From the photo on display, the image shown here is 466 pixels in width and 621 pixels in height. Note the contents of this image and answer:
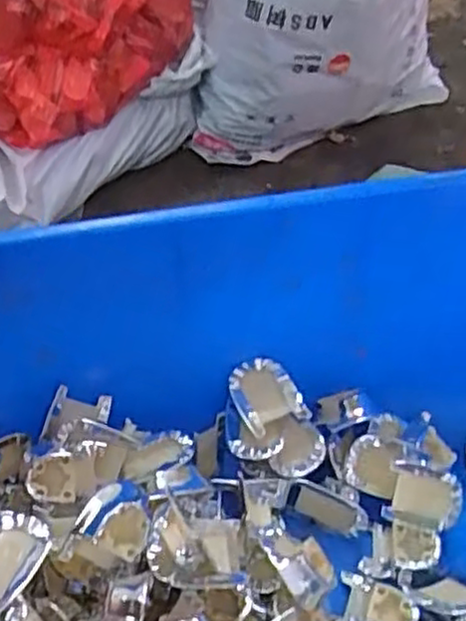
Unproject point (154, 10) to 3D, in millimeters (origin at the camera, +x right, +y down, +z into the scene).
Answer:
(-121, -455, 1122)

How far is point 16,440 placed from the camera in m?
0.454

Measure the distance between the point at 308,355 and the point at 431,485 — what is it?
0.401 ft

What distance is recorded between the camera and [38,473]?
0.429 meters

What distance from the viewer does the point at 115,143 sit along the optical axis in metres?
1.215

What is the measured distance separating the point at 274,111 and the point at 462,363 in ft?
2.626

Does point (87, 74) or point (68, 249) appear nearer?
point (68, 249)

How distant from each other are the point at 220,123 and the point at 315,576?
98.7cm

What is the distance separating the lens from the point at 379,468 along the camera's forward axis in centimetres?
48.0

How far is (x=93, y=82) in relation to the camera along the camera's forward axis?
1.106m

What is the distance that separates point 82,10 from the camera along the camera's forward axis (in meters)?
1.011

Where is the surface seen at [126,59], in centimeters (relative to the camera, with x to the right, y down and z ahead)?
(-16.4, -38.3, 111.9)

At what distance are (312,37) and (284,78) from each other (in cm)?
7.7

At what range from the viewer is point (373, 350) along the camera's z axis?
1.743 feet

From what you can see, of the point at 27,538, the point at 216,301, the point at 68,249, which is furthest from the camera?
the point at 216,301

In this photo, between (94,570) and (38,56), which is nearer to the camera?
(94,570)

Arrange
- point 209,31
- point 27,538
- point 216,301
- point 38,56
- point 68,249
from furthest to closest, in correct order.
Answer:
point 209,31 → point 38,56 → point 216,301 → point 68,249 → point 27,538

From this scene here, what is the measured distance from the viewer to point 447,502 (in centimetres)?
46.9

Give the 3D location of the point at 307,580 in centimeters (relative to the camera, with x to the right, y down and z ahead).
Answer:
(4.4, 16.2, 42.7)

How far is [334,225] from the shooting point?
0.461 meters

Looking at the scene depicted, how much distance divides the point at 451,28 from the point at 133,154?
86.8cm

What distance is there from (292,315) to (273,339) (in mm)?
23

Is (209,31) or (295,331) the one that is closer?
(295,331)
